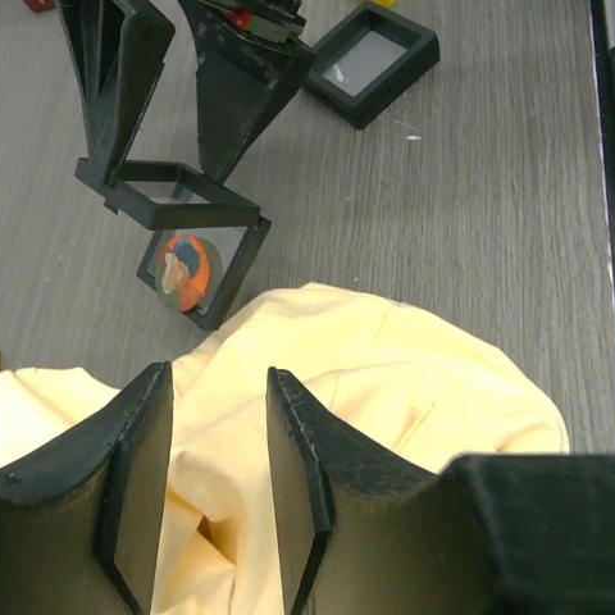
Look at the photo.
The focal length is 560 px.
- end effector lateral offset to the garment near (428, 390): right by 0.095 m
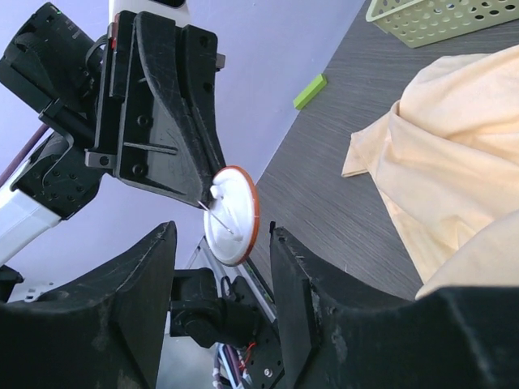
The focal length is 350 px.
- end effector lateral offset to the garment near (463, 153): right by 0.212 m
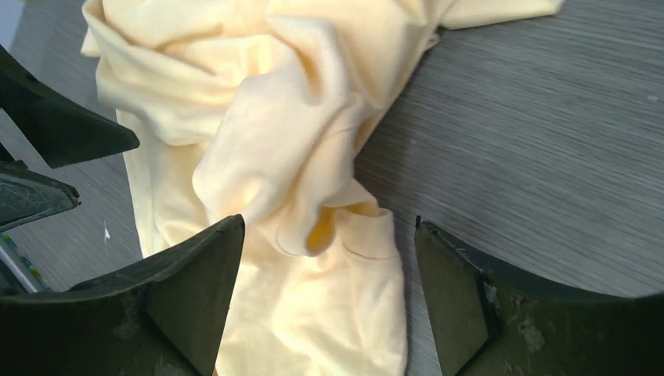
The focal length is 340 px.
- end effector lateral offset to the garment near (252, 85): left by 0.039 m
